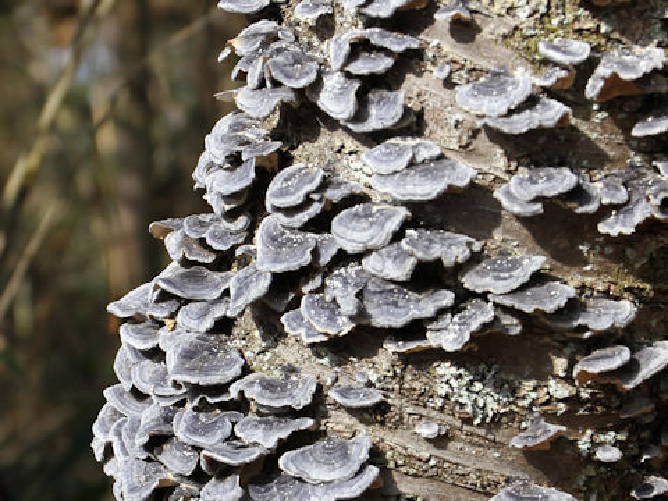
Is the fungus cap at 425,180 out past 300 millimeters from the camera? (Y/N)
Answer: Y
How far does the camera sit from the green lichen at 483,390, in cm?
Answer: ~38.8 centimeters
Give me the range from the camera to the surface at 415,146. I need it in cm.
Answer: ~38.1 centimeters
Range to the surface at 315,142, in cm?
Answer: ~40.7 centimeters
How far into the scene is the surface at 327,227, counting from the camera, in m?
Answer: ~0.397 meters
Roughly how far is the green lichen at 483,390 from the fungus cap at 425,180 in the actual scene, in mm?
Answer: ~81 millimeters
